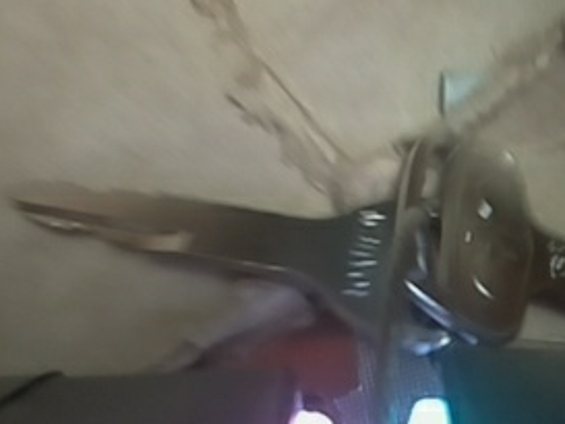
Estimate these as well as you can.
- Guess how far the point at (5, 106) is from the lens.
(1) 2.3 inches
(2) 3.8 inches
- (2) 3.8 inches
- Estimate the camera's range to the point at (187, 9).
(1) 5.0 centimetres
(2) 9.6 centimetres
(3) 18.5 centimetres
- (2) 9.6 centimetres
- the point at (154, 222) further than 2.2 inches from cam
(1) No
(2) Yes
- (2) Yes
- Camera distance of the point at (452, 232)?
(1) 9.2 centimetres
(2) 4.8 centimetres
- (1) 9.2 centimetres
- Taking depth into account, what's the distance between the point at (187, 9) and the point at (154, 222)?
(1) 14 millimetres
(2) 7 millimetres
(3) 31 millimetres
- (3) 31 millimetres
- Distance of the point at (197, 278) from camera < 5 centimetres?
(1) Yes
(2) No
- (2) No
